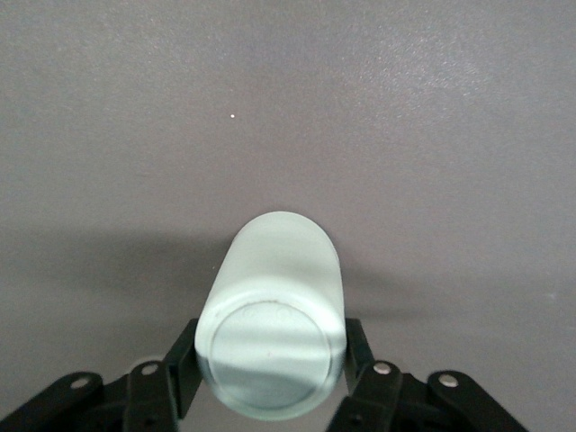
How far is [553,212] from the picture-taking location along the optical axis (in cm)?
20.5

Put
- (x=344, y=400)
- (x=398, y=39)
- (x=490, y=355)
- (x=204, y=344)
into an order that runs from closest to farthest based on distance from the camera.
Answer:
(x=344, y=400)
(x=204, y=344)
(x=398, y=39)
(x=490, y=355)

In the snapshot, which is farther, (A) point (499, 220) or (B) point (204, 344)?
(A) point (499, 220)

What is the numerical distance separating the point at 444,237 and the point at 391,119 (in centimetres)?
7.7

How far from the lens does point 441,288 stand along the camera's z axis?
21.3cm

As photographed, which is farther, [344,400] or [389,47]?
[389,47]

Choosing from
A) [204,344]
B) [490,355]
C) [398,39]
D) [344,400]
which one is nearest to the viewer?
[344,400]

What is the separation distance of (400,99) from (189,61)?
4.79 inches

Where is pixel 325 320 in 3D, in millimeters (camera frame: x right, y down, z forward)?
(12, 36, 121)

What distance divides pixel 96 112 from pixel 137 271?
0.098m

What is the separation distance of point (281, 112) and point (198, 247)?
0.095m

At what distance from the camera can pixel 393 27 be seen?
0.192 metres

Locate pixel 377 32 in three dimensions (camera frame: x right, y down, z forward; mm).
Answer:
(49, -103, 193)

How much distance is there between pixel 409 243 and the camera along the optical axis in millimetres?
210

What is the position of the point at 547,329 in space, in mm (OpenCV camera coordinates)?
(161, 70, 216)

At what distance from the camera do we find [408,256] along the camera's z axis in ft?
0.692

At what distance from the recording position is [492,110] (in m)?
0.197

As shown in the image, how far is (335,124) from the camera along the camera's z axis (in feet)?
0.657

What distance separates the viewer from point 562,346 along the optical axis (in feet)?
0.713

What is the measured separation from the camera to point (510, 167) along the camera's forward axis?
20.2 centimetres

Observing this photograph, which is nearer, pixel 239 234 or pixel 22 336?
pixel 239 234

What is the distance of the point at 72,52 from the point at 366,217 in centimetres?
19.5

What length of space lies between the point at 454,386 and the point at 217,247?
0.148m
